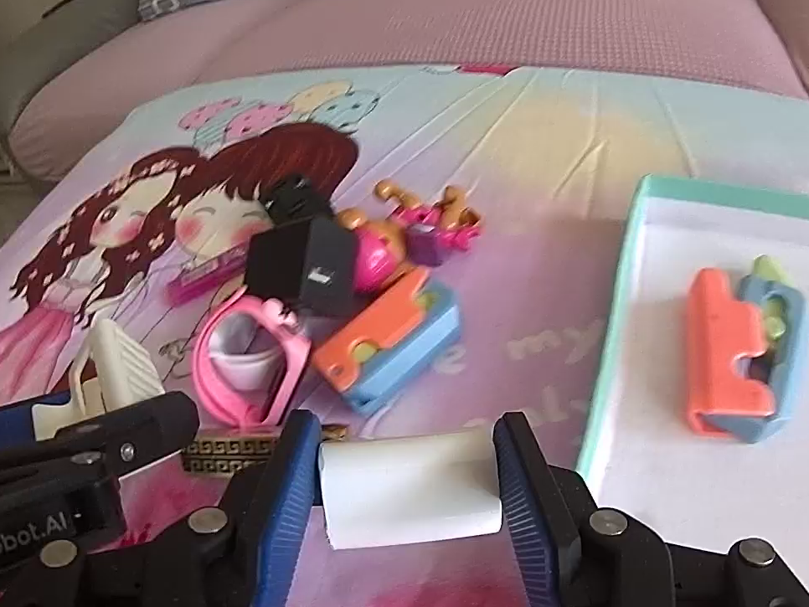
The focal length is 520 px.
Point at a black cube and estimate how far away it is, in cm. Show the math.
Pixel: (301, 262)
Edge pixels: (300, 311), (301, 221)
Apparent size = sqrt((301 - 300)^2 + (311 - 221)^2) = 90 px
Physical size ≈ 4.0 cm
Depth = focal length * physical size / apparent size = 520 * 4.0 / 90 = 23.1 cm
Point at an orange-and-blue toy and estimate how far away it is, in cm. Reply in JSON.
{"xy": [748, 338], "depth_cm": 16.8}
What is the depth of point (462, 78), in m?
0.40
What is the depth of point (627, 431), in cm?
18.2
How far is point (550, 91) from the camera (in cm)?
35.3
